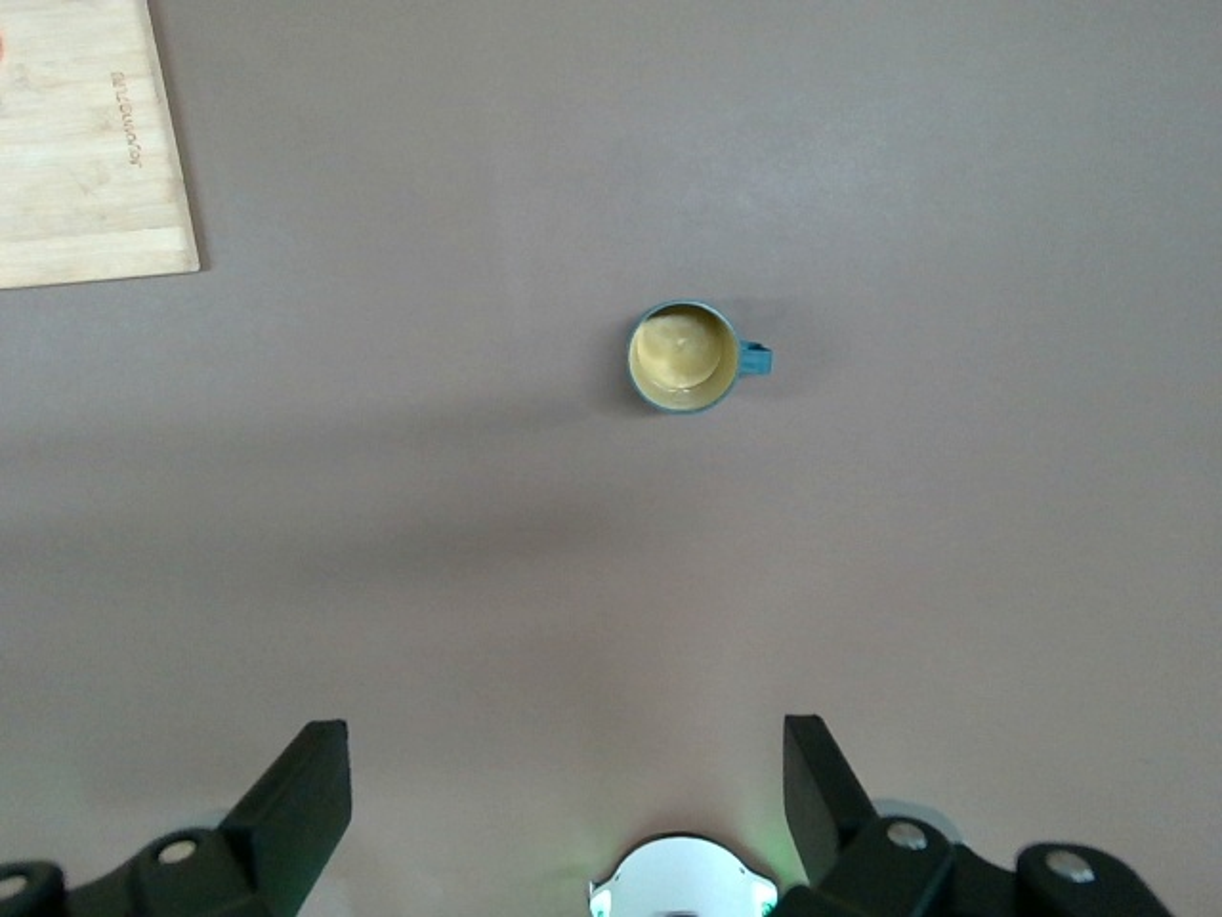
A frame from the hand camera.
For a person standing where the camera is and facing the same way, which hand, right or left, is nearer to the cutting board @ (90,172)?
left
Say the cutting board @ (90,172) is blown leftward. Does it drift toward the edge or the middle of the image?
the edge
